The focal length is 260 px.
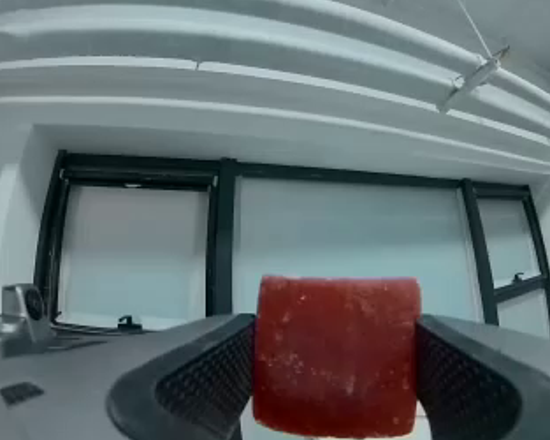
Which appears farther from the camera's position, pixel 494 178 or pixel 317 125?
pixel 494 178

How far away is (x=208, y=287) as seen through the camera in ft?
4.04

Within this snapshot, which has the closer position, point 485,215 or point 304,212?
point 304,212

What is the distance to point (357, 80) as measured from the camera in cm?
103.3

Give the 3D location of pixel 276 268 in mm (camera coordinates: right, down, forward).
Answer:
(6, 248, 1370)

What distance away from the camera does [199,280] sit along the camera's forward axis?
1292 mm

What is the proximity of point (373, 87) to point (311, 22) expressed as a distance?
0.45 meters

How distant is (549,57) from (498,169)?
215.8cm

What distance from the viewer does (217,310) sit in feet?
3.90

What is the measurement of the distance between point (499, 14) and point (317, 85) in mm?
2250

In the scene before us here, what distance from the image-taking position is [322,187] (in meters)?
1.51

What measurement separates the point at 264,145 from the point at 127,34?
733 millimetres

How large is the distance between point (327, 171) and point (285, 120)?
424mm

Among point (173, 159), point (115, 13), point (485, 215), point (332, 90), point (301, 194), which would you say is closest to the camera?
point (115, 13)

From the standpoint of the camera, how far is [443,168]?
4.719ft

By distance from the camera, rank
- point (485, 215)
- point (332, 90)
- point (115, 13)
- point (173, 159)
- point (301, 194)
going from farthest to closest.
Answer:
1. point (485, 215)
2. point (301, 194)
3. point (173, 159)
4. point (332, 90)
5. point (115, 13)

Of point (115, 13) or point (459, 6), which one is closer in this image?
point (115, 13)

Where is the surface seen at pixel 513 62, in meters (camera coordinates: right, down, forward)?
(2.355, -1.568, 1.714)

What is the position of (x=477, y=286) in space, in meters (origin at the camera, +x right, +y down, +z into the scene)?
(1.369, 0.499, 1.503)

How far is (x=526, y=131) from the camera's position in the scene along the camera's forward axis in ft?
4.13

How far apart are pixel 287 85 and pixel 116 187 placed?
99.1 centimetres

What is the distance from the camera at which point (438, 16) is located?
5.242 ft

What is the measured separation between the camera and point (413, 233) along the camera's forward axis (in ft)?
5.08
